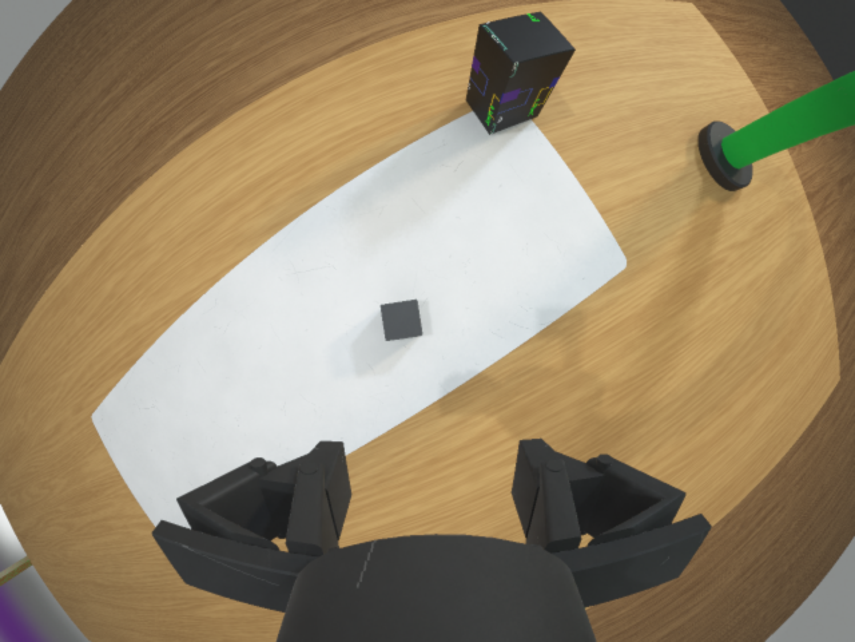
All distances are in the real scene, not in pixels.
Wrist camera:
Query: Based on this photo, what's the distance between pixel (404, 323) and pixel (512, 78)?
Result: roughly 20.2 centimeters
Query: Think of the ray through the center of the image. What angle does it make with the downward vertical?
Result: roughly 2 degrees
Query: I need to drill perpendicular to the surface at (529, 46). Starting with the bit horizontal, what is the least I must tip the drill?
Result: roughly 90 degrees
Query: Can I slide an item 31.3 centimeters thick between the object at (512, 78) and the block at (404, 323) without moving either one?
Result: no
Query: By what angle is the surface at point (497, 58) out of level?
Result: roughly 89 degrees
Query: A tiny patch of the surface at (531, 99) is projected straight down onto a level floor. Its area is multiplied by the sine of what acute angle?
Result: roughly 0 degrees
